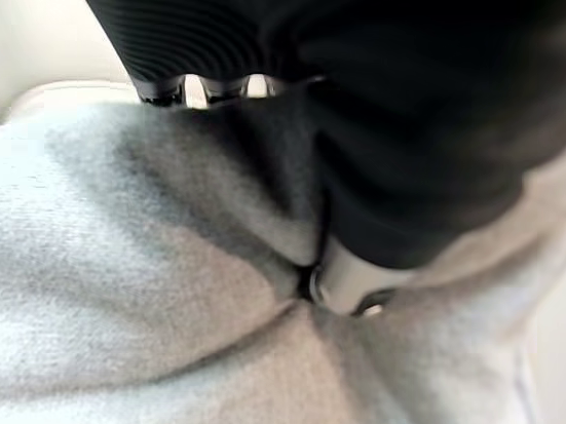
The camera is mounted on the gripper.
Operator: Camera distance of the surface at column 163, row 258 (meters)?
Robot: 0.079 m.
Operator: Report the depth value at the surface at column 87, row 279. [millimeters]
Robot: 74 mm.
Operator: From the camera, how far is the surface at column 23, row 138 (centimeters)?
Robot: 8.1 cm.
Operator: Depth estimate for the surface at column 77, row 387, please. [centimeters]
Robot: 7.4 cm.
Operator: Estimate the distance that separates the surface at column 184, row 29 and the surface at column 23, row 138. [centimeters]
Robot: 5.0 cm.
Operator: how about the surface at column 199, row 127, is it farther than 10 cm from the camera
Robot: Nope.
